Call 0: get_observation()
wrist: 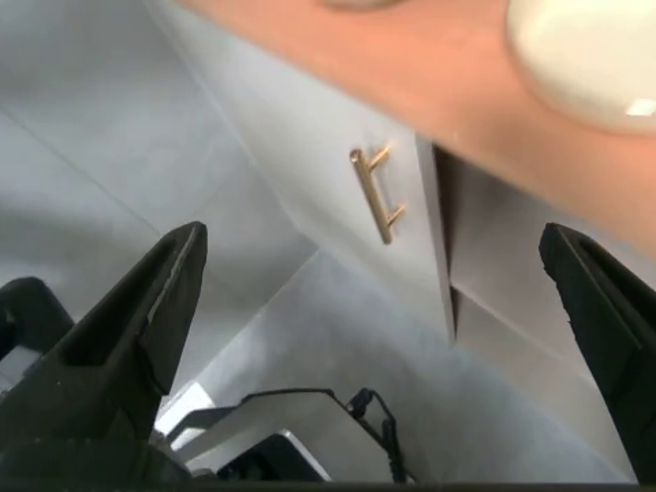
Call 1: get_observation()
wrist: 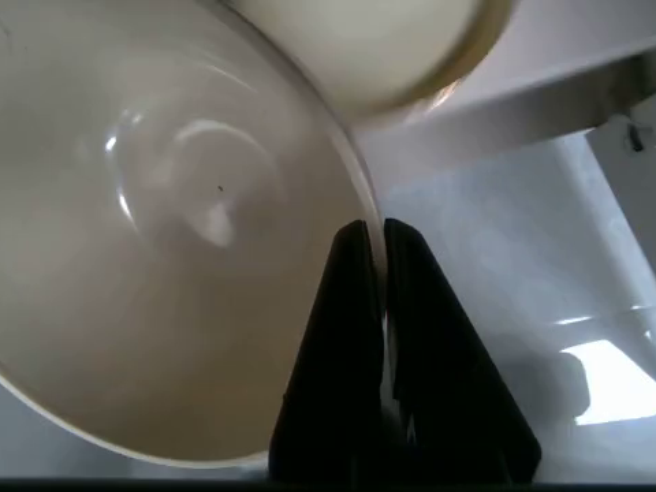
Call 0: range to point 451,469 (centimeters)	68.8
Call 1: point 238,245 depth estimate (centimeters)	17.9
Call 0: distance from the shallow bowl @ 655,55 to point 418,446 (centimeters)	65.1
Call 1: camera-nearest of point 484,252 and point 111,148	point 111,148
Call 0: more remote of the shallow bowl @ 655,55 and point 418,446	point 418,446
